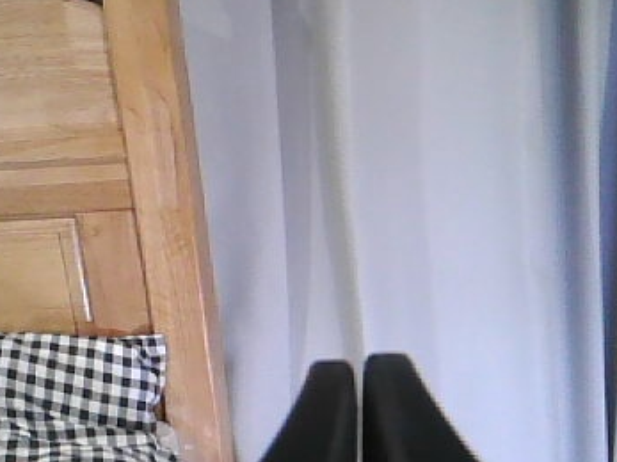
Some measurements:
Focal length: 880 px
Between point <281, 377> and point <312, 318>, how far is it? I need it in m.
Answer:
I get 0.083 metres.
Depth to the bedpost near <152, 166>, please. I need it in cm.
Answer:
91.9 centimetres, roughly.
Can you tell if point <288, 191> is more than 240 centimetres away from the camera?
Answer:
No
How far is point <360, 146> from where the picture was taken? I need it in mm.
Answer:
Approximately 962 millimetres.
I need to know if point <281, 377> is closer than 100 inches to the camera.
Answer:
Yes
